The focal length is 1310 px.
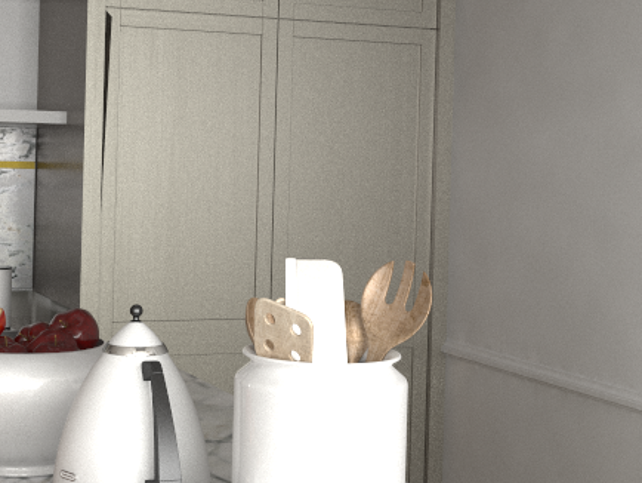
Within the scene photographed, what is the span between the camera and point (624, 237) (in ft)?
9.84

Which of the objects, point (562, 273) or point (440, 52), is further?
point (440, 52)

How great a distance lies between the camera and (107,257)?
3.30 meters

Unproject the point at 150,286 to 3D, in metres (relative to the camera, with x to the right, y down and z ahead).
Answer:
(-0.44, 0.12, 3.36)

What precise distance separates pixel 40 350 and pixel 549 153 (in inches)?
75.3

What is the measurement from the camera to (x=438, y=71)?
364cm

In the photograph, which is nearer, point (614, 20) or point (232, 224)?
point (614, 20)

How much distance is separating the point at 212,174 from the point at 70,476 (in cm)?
206

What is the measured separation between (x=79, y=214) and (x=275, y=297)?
0.58 metres

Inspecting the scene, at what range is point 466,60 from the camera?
11.8 feet

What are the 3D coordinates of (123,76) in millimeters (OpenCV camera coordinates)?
(-501, -418, 3288)

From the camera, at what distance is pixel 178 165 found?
3.37 metres

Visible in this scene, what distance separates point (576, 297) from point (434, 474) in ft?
2.66

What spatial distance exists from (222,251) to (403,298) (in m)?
2.10

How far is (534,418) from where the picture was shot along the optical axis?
333 centimetres

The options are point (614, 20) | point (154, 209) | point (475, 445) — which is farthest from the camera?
point (475, 445)

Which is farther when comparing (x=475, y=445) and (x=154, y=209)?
(x=475, y=445)

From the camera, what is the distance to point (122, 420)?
1.38 m

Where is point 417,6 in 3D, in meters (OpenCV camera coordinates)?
(0.27, -0.65, 3.63)

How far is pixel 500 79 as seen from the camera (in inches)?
136

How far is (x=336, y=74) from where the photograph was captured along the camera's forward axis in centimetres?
354

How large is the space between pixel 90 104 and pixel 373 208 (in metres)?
0.85

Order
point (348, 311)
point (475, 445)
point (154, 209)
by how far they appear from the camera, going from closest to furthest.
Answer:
point (348, 311)
point (154, 209)
point (475, 445)
